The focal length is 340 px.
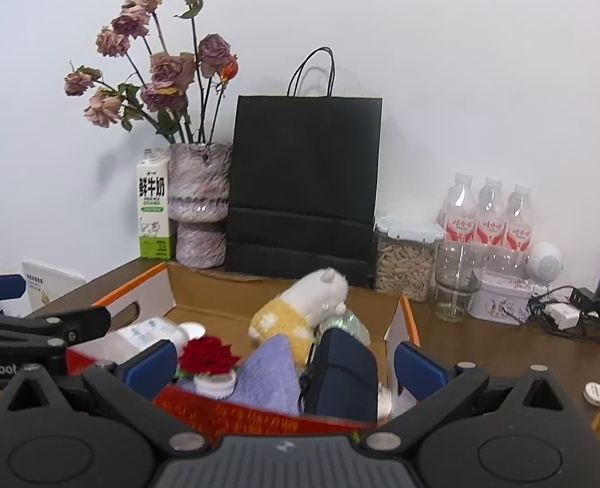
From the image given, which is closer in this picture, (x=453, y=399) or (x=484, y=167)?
(x=453, y=399)

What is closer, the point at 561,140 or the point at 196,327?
the point at 196,327

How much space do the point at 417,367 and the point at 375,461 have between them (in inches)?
2.80

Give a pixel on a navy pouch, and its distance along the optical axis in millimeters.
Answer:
[345,376], 261 millimeters

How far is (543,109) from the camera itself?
48.9cm

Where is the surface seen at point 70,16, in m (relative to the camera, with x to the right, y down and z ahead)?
(-0.700, -0.732, 0.677)

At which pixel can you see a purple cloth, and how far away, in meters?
[268,371], 0.286 meters

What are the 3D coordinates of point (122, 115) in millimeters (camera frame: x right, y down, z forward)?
(-327, -244, 528)

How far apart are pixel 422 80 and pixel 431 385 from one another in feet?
1.96

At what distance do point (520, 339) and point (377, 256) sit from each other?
27.8cm

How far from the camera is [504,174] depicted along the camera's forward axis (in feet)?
1.79

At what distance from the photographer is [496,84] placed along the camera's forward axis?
1.658 feet

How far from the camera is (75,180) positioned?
0.81m

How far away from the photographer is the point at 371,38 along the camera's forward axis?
21.45 inches

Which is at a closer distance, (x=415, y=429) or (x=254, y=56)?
(x=415, y=429)

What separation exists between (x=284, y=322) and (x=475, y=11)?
26.14 inches

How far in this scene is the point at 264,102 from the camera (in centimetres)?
53.0

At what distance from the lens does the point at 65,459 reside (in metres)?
0.04

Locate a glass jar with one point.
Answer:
(457, 286)

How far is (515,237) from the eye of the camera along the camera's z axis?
0.52 m
